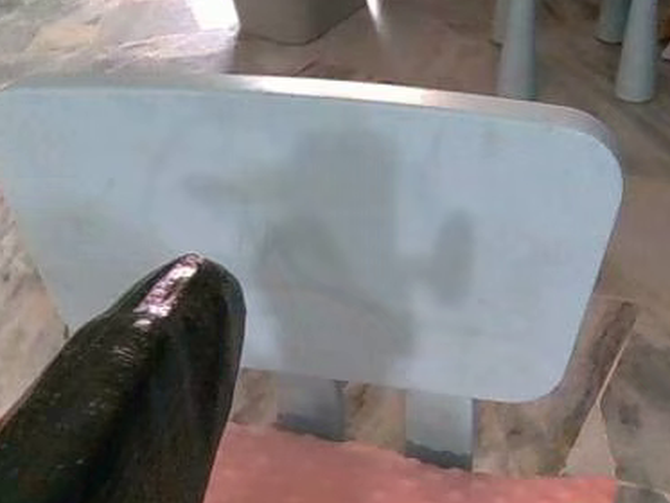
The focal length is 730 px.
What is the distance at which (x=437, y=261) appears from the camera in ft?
1.297

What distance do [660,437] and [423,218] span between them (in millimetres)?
746

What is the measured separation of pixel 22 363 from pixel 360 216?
38.01 inches

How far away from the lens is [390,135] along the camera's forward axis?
1.205 ft

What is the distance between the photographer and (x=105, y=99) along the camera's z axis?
40.8 centimetres

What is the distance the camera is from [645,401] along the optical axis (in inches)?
39.23

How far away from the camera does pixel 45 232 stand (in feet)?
1.561

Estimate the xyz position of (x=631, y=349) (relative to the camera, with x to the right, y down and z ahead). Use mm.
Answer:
(449, 149, 1067)

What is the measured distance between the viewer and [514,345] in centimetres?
41.0

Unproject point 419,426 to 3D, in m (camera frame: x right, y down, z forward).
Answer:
(0.055, 0.114, 0.475)

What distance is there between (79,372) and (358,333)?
1.224 feet

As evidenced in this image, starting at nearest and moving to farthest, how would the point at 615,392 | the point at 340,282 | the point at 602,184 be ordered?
the point at 602,184 → the point at 340,282 → the point at 615,392

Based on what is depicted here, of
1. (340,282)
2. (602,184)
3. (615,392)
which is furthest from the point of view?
(615,392)

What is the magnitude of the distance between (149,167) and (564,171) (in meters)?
0.227

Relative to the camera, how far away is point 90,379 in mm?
72

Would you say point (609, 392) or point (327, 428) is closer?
point (327, 428)

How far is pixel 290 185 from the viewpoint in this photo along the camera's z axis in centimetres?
39.9

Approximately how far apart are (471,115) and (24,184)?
0.275 meters

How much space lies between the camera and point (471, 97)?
1.225ft

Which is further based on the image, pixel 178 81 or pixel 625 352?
pixel 625 352

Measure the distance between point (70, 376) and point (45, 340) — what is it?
1242 mm

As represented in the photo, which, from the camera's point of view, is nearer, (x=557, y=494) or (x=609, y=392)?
(x=557, y=494)

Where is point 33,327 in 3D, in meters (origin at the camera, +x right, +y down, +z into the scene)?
(-0.487, 0.124, 1.255)
